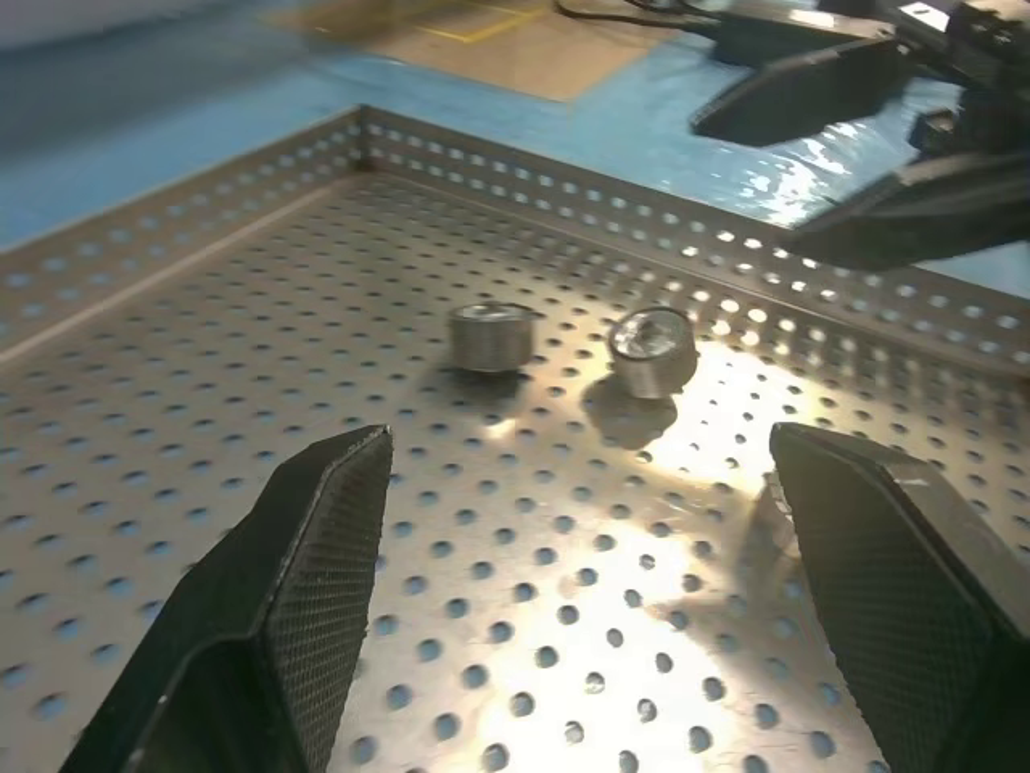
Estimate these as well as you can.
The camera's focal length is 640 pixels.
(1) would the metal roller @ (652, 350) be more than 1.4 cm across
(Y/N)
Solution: Y
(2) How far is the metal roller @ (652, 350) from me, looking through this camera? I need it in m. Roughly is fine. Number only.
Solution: 0.25
